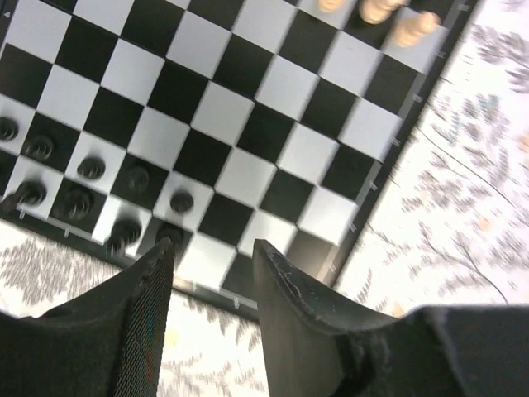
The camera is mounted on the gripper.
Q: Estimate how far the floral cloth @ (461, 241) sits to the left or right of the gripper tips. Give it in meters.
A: 0.191 meters right
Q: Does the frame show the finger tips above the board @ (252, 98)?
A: no
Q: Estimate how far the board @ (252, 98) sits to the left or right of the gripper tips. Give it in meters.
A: 0.025 meters right
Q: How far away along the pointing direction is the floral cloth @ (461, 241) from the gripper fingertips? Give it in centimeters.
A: 7.1 centimeters
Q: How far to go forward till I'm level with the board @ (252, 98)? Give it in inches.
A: 4.7 inches
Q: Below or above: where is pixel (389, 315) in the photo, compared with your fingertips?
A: below
